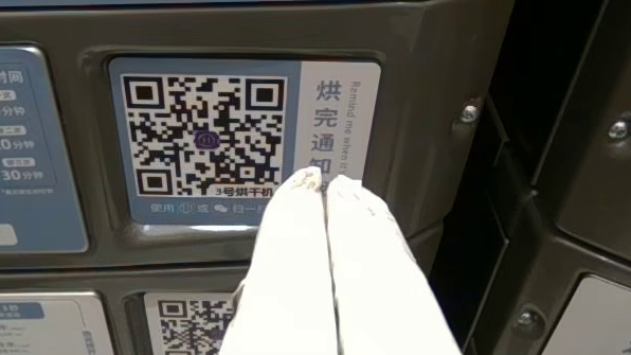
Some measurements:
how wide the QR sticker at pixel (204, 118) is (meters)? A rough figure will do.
0.06 meters
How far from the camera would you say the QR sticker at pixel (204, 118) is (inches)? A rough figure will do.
10 inches
